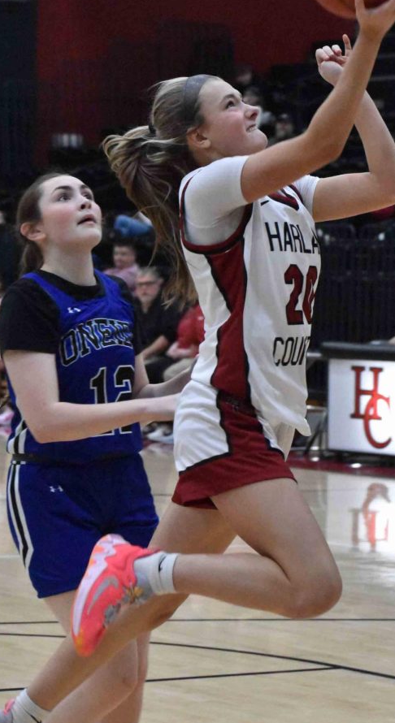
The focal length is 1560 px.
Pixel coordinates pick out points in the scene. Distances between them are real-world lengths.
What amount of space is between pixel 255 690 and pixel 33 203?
1866mm

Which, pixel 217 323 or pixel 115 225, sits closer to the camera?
pixel 217 323

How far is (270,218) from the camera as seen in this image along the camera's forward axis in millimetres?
3406

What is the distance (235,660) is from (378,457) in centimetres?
630

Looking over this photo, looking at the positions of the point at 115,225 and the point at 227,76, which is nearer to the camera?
the point at 115,225

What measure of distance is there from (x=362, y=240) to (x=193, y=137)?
9.67 metres

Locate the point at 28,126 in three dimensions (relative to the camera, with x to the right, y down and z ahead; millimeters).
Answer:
(-2087, -2911, 19292)

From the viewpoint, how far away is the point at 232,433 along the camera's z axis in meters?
3.31

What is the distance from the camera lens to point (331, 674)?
5.11 m

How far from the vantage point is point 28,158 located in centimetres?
1932

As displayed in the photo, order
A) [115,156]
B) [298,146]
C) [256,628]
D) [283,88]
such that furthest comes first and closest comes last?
[283,88]
[256,628]
[115,156]
[298,146]

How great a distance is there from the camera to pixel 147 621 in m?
3.34

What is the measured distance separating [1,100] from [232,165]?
642 inches

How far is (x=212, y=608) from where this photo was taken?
20.7 ft

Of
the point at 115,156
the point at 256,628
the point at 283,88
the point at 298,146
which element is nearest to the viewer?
the point at 298,146

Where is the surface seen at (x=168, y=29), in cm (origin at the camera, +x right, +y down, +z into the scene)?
(-39, -449, 2103)

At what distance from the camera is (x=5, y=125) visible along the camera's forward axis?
1908 centimetres

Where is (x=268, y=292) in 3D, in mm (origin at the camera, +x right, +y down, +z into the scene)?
(152, -148, 3335)

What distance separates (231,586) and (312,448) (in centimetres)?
886

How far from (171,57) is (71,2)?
1.52 metres

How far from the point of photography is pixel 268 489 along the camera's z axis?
326 cm

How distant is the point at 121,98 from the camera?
2039 cm
